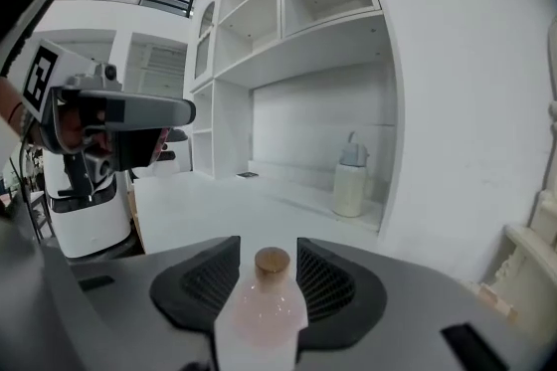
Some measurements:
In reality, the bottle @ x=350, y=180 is 7.7 centimetres wide.
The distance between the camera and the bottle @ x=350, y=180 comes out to 34.0 centimetres.
